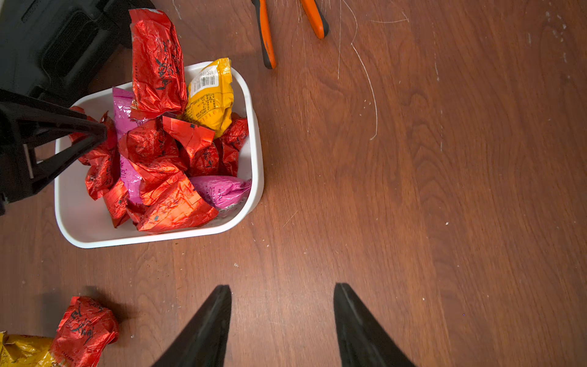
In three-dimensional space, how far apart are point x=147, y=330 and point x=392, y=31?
It comes to 46.3 cm.
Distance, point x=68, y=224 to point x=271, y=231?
My estimate is 22.8 cm.
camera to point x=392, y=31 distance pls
Estimated at 24.4 cm.
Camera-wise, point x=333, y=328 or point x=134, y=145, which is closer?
Going with point x=134, y=145.
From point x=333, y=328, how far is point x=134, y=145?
Just about 26.9 cm.
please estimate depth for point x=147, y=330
The camera is 26.6 cm from point x=147, y=330.
